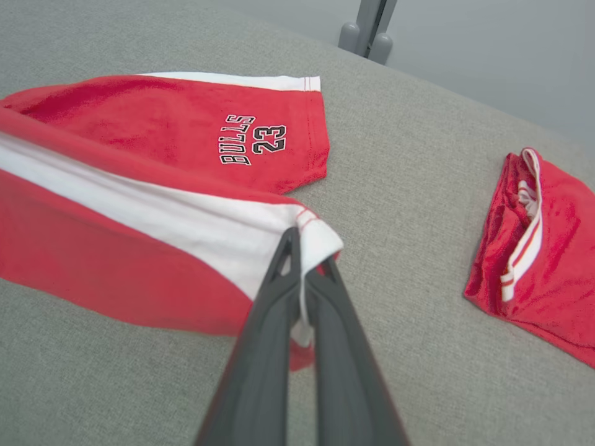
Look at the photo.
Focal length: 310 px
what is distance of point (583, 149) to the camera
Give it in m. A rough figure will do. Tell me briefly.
It's about 0.35m away.
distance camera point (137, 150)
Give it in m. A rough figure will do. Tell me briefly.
0.26m from the camera.
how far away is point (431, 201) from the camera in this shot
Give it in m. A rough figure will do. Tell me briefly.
The depth is 0.28m.
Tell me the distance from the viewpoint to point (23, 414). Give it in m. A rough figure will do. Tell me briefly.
0.20m.
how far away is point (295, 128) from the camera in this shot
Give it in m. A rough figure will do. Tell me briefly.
0.29m or so.
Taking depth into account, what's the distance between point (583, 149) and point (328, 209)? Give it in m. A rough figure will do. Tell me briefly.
I'd say 0.35m.
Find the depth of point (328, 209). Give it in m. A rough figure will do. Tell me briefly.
It's 0.26m away.
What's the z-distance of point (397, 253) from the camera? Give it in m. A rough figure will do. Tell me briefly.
0.25m.
